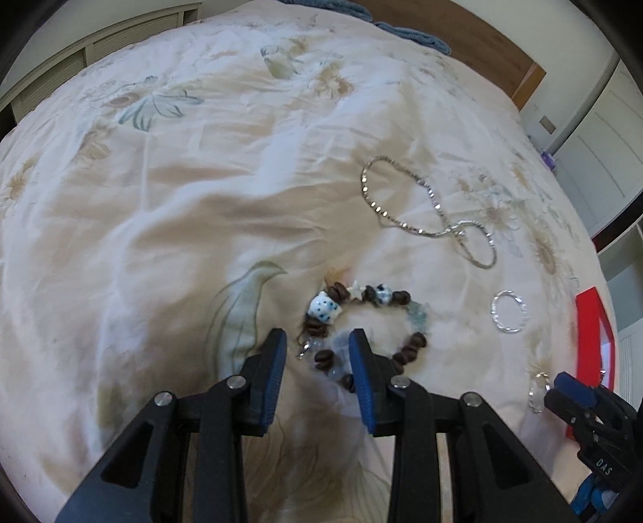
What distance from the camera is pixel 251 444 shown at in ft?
0.274

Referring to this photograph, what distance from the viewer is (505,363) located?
13.8 cm

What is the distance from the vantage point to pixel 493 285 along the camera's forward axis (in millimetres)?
168

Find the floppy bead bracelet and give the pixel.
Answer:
(361, 326)

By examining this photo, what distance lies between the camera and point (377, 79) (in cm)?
28.4

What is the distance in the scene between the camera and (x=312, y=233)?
0.123 meters

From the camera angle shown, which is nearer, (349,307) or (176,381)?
(176,381)

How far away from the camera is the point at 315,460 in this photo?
0.092 m

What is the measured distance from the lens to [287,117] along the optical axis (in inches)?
7.17

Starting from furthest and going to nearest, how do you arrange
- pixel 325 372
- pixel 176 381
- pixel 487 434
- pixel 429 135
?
pixel 429 135
pixel 325 372
pixel 176 381
pixel 487 434

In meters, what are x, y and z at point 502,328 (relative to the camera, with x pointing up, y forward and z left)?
(-0.046, 0.151, -0.145)

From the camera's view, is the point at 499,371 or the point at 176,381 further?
the point at 499,371

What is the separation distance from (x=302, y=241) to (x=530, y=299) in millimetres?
215

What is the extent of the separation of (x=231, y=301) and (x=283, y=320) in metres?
0.025

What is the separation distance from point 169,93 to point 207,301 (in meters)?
0.203

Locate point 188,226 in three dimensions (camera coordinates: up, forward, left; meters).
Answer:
(0.021, 0.102, 0.061)

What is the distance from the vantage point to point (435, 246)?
0.533 feet

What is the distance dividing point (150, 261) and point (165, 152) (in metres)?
0.082
